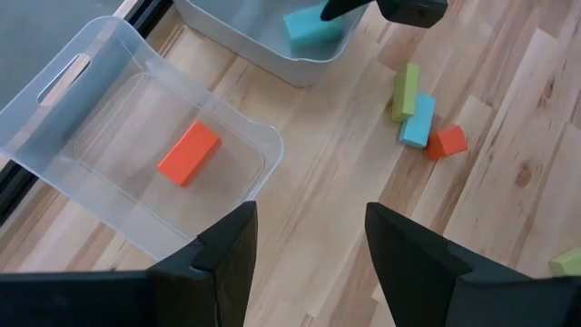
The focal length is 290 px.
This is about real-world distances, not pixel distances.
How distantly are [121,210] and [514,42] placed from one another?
534mm

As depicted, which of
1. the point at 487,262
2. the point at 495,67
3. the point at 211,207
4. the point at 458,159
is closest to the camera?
the point at 487,262

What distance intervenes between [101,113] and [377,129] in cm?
30.6

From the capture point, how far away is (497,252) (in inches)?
13.71

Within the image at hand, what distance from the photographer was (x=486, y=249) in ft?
1.139

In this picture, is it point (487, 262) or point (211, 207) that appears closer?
point (487, 262)

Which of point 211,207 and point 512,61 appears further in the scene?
point 512,61

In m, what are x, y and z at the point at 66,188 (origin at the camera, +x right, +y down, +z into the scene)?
(-0.228, 0.022, 0.293)

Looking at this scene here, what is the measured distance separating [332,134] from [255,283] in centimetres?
18.4

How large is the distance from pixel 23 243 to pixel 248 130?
24.5 cm

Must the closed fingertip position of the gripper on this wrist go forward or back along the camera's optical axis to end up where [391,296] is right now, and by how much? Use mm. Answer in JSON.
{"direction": "back", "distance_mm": 25}

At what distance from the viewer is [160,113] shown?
0.317 metres

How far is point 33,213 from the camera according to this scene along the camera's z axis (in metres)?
0.287

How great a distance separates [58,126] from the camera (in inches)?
11.20

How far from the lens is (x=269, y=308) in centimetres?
30.4

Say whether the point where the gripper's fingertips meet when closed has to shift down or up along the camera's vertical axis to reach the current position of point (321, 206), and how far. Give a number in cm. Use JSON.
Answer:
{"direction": "down", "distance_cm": 2.6}

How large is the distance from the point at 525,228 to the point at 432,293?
39.2 centimetres

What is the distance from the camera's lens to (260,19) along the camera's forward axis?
13.61 inches

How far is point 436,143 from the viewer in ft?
1.100

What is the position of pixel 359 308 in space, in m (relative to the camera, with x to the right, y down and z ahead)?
(0.072, 0.154, 0.317)

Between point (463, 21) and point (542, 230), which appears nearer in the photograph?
point (542, 230)

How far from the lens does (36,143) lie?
27.2 cm

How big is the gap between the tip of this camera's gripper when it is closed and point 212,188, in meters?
0.226

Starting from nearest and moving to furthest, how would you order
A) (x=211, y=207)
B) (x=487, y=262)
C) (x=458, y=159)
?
(x=487, y=262), (x=211, y=207), (x=458, y=159)

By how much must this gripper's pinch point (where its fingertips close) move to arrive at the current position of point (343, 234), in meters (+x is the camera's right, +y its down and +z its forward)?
(0.047, 0.057, 0.217)

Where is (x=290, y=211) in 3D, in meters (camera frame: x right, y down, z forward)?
(-0.002, 0.049, 0.322)

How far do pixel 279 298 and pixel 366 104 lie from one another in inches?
9.49
